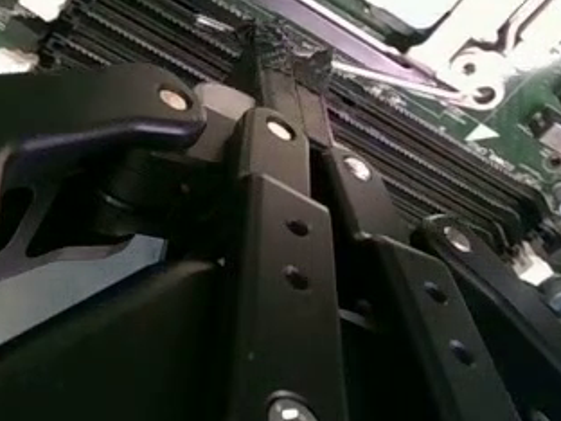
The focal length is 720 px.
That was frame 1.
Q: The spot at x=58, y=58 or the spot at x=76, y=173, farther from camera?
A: That's the spot at x=58, y=58.
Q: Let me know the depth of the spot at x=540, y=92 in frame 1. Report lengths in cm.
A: I'd estimate 19 cm.
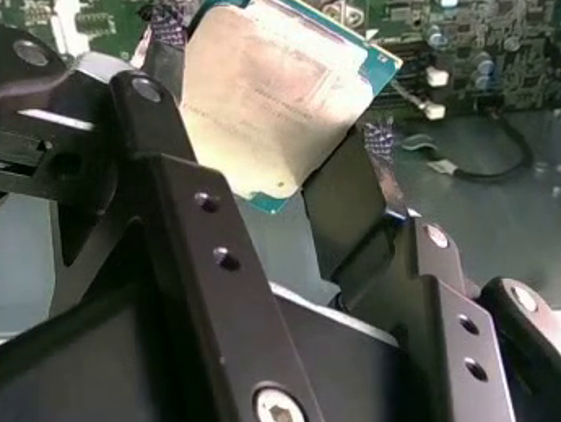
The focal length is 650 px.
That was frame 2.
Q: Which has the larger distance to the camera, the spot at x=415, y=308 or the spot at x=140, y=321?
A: I'd go with the spot at x=415, y=308.
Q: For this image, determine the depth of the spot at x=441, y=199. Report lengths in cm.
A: 32 cm, roughly.
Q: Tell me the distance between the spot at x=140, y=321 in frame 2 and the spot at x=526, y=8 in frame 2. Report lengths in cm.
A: About 31 cm.
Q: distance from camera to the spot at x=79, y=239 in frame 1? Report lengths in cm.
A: Roughly 11 cm.
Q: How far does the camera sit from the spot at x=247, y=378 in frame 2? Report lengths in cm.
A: The spot at x=247, y=378 in frame 2 sits about 6 cm away.
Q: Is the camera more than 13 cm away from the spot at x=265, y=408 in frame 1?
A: no
